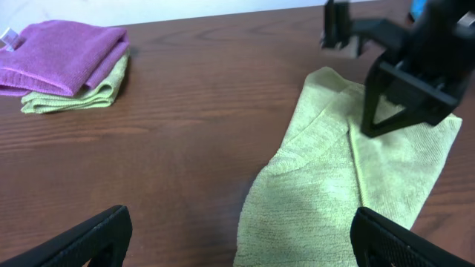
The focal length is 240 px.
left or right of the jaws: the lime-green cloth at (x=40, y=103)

Left.

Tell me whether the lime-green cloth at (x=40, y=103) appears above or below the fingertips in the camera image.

Above.

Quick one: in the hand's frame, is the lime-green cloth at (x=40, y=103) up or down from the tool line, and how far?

2.9 cm down.

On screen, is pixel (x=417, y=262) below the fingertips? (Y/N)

Y.

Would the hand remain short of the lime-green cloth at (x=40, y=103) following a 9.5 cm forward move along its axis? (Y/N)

Y.

